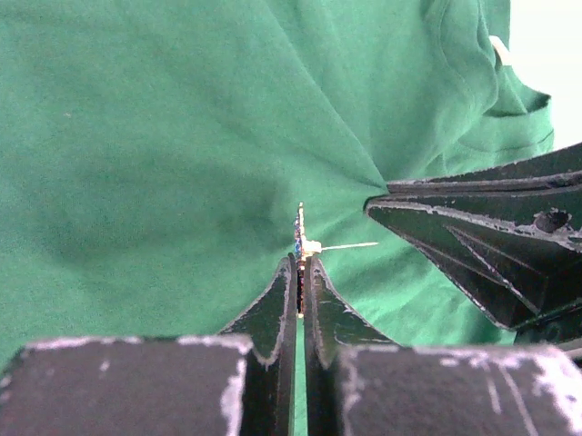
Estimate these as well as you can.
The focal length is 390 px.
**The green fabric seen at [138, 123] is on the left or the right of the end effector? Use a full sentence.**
To reach the green fabric, the hand has to go left.

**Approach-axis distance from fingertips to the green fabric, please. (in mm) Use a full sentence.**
The approach-axis offset between the TCP and the green fabric is 43 mm.

